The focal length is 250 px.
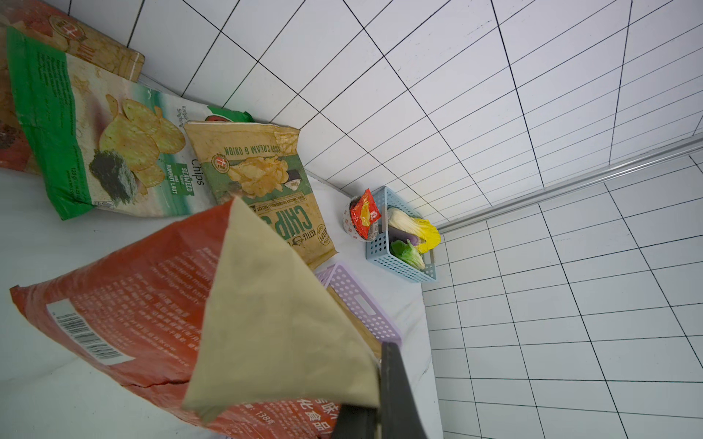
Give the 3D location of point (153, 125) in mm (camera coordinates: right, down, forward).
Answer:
(-309, -132, 364)

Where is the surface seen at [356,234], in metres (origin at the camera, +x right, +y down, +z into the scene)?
(-0.015, 0.032, 0.616)

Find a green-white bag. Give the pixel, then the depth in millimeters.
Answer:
[115, 141], 317 millimeters

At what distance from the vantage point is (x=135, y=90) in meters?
0.350

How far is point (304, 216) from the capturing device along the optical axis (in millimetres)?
518

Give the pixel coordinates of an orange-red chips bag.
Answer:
(152, 311)

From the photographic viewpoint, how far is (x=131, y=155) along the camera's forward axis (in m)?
0.329

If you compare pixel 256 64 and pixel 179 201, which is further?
pixel 256 64

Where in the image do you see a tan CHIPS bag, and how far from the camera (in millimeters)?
(266, 178), 470 millimeters

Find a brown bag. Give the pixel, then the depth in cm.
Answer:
[75, 41], 31.2 cm

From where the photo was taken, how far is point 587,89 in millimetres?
502

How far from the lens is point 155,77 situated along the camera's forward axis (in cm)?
40.4

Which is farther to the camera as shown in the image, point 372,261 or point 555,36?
point 372,261

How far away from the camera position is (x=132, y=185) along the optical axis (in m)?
0.319

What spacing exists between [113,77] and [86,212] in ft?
0.578

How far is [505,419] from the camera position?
2.334 feet

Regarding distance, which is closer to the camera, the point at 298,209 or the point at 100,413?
the point at 100,413

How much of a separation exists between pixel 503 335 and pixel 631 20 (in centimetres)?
74.9

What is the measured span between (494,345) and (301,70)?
0.885 meters

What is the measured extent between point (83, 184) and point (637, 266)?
3.629ft

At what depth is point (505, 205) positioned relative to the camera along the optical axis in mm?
873
